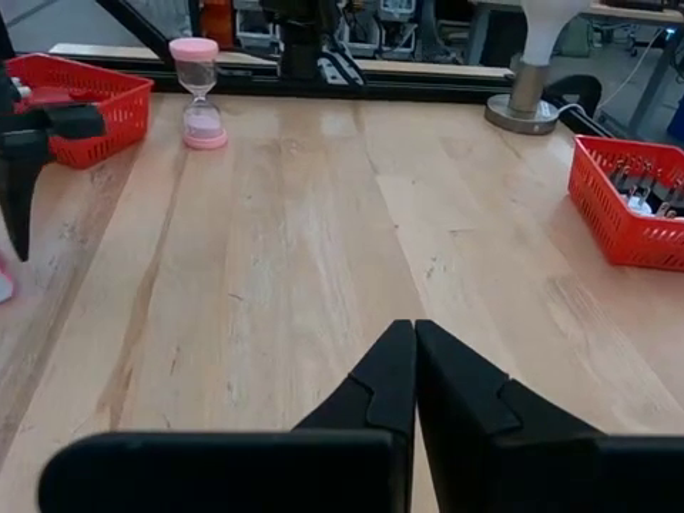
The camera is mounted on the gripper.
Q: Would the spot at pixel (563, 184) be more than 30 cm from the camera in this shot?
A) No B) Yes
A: B
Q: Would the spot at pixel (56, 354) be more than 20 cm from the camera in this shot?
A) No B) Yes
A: B
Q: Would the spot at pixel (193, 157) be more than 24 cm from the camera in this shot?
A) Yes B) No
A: A
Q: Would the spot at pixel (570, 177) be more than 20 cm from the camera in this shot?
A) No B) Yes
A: B
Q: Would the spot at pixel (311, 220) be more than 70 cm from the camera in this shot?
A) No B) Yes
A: A
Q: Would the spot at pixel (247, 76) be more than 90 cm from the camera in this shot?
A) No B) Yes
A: A
